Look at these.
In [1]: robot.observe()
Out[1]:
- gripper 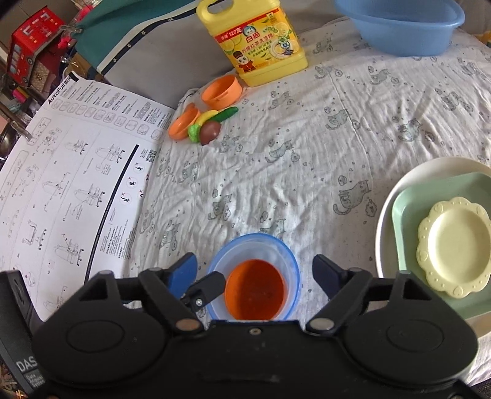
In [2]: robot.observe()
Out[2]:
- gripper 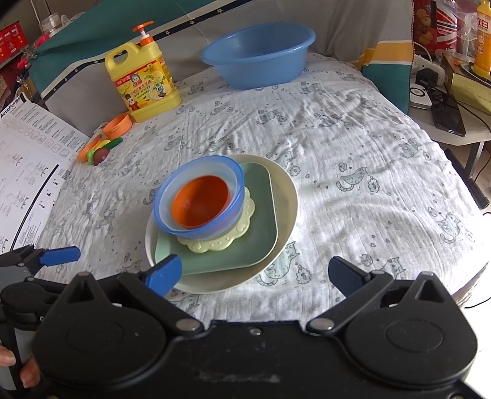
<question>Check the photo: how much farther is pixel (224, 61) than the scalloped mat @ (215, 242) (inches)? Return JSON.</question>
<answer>{"result_in": 6.3}</answer>
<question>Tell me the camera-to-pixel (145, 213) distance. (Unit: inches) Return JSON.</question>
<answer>{"result_in": 12.2}</answer>
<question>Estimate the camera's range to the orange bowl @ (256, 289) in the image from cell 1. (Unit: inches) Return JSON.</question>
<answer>{"result_in": 8.5}</answer>
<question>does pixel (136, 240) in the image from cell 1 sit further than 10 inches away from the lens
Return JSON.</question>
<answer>{"result": true}</answer>
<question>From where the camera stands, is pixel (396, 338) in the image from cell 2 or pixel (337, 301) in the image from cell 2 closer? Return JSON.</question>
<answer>{"result": "pixel (396, 338) in the image from cell 2"}</answer>
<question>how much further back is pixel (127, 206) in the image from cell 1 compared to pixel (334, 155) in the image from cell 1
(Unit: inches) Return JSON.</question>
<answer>{"result_in": 8.4}</answer>
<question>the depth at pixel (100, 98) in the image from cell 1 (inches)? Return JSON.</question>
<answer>{"result_in": 22.4}</answer>
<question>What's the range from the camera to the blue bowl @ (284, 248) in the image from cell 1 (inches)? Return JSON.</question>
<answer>{"result_in": 8.0}</answer>
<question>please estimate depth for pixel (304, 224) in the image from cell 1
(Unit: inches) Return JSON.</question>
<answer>{"result_in": 10.0}</answer>
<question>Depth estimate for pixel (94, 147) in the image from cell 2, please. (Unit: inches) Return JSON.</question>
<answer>{"result_in": 19.8}</answer>
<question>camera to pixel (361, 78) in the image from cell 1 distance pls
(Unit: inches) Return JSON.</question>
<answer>{"result_in": 12.3}</answer>
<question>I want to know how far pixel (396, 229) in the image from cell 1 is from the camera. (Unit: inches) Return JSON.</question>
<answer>{"result_in": 7.2}</answer>
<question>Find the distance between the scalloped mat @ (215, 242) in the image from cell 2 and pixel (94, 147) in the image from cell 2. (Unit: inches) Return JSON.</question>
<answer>{"result_in": 20.4}</answer>
